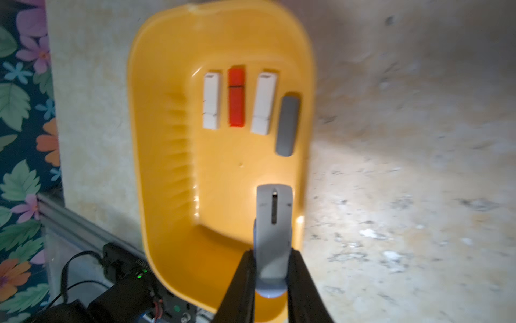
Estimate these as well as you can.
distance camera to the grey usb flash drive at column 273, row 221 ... 83 mm
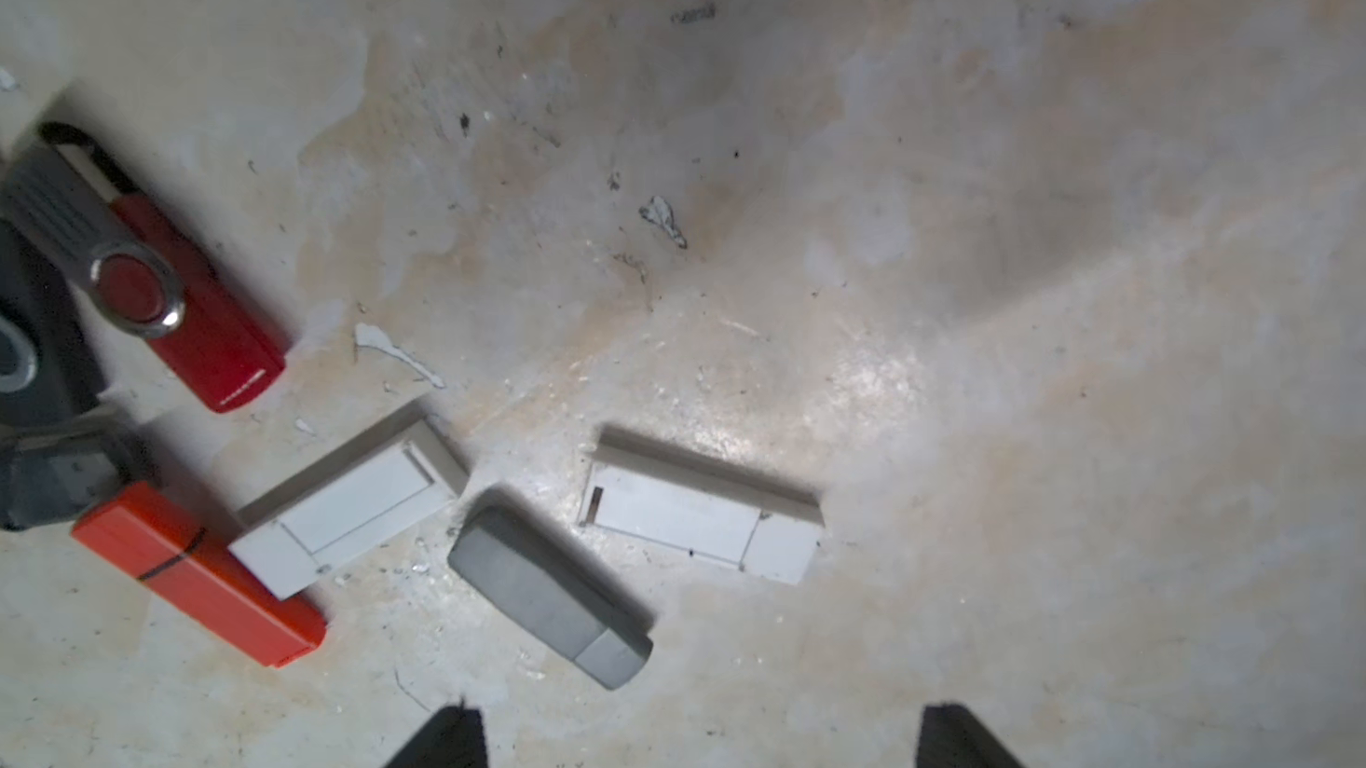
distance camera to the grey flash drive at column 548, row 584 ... 151 mm
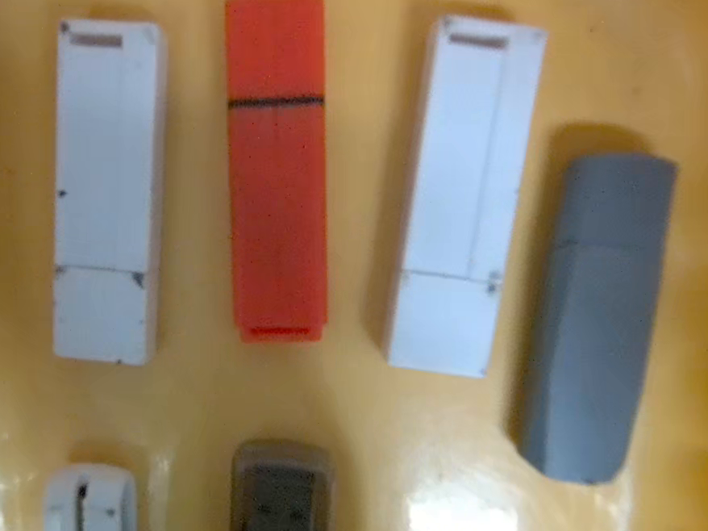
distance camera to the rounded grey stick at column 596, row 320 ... 96 mm
